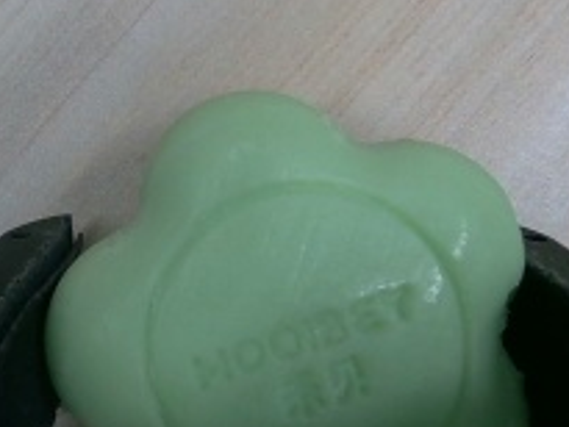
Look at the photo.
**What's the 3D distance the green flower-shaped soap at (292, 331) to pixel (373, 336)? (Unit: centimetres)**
0.9 centimetres.

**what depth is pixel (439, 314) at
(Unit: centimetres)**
7.2 centimetres.

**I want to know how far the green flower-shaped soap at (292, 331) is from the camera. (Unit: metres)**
0.069 metres.

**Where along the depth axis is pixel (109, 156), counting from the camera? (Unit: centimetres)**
10.5 centimetres.

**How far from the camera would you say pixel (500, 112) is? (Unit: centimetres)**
11.4 centimetres.

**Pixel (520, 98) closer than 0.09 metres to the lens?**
Nope.

